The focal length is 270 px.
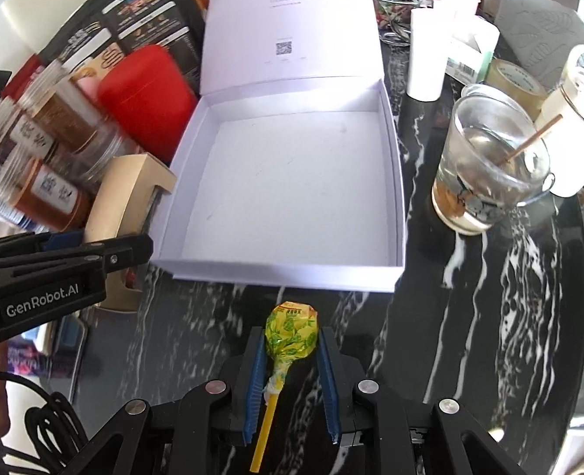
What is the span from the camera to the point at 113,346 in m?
0.27

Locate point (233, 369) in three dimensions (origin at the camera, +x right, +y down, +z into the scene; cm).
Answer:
(-2.0, 4.6, 8.4)

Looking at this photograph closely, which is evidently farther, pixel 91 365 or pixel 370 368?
pixel 91 365

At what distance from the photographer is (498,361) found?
17.8cm

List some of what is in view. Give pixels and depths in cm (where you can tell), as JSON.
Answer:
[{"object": "stick", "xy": [531, 140]}, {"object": "gold box", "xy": [122, 193], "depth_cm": 16.6}, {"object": "yellow-wrapped lollipop", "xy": [290, 333], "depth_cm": 11.5}]

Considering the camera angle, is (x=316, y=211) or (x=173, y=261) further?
(x=316, y=211)

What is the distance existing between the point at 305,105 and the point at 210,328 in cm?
27.9

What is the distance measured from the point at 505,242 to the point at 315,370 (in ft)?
0.77

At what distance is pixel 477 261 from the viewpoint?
0.22 metres

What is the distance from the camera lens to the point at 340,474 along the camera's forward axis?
0.17m

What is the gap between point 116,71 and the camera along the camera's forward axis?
0.24 m

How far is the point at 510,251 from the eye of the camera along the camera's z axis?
8.29 inches

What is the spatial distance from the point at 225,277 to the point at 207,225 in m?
0.07

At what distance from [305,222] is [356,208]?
0.05 meters

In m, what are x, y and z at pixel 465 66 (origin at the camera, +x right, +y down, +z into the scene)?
(0.240, -0.248, 0.261)

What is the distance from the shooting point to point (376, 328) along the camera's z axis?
220 mm

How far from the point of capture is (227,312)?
0.26 metres

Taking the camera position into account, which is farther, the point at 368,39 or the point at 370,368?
the point at 368,39
